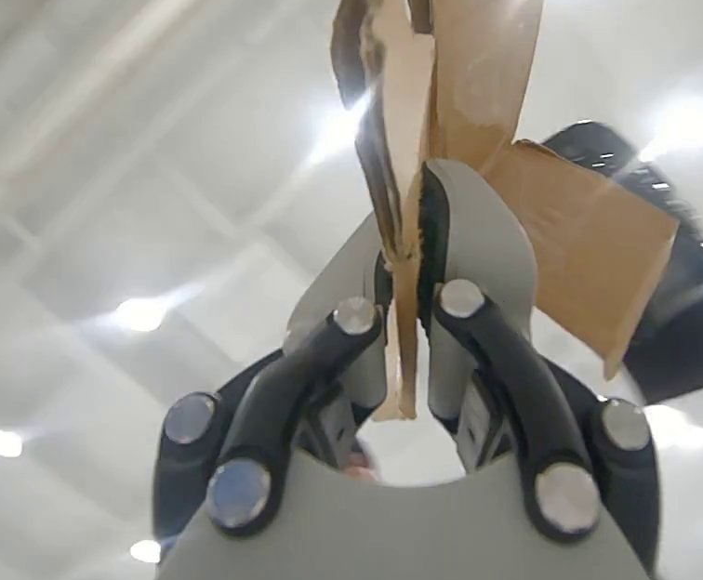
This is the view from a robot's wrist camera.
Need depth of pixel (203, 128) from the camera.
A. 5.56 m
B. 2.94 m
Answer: B
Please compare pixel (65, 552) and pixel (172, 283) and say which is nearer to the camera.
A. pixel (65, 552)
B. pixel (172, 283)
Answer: B
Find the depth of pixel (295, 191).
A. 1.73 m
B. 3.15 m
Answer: B
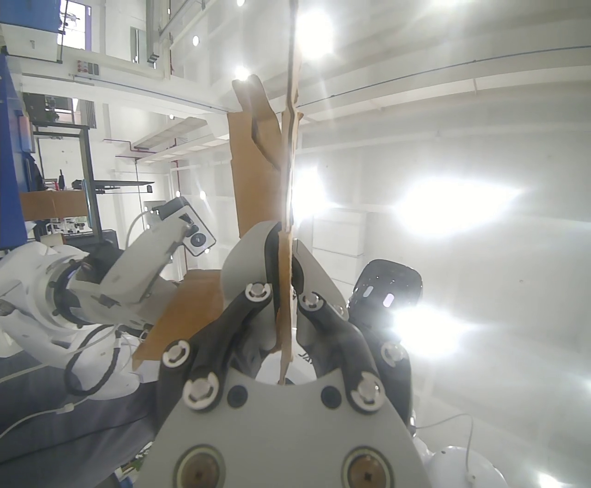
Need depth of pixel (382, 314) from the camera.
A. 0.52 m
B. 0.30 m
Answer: A
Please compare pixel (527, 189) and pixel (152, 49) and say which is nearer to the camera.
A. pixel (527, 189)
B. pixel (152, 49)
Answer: A
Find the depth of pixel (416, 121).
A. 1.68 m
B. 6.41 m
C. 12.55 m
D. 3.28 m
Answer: D
